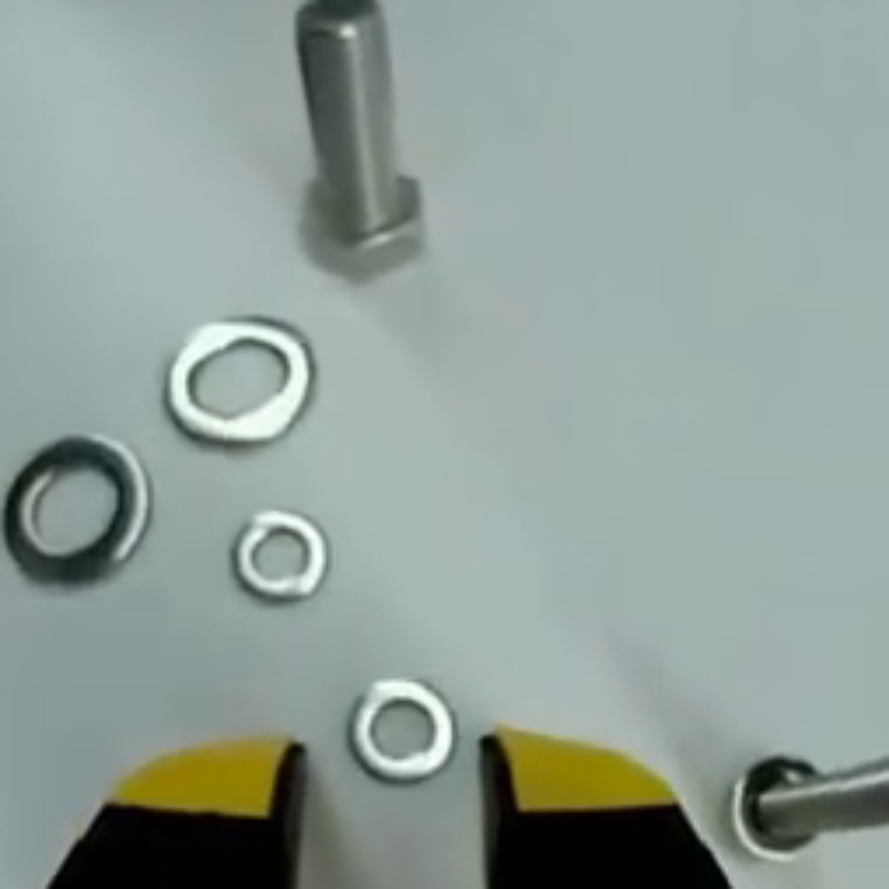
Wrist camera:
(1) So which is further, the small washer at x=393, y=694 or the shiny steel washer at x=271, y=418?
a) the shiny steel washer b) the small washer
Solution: a
